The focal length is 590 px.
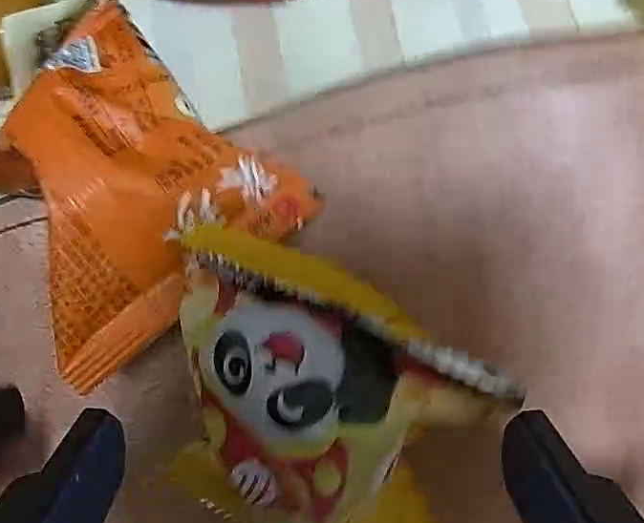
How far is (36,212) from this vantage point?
8.21 inches

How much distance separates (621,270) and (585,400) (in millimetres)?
39

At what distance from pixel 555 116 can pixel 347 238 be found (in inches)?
2.77

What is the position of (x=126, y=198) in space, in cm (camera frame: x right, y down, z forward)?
(-5.8, -1.9, 16.5)

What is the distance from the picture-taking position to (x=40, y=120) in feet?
0.55

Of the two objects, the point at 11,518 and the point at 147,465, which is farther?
the point at 147,465

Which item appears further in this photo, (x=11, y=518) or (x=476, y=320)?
(x=476, y=320)

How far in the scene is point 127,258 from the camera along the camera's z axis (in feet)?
0.55

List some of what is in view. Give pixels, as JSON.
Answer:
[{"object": "yellow panda packet", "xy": [315, 405]}]

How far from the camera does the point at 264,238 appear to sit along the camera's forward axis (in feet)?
0.55

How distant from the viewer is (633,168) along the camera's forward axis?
0.490 feet

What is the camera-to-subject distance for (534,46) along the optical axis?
15.3cm

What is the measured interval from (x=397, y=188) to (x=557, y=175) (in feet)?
0.15

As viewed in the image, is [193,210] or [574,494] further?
[193,210]

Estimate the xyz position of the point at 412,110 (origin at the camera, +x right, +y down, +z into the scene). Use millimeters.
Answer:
(26, -44, 164)

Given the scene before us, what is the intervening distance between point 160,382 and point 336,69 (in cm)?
12.1

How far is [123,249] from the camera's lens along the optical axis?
0.17 meters

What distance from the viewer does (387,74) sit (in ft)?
0.54
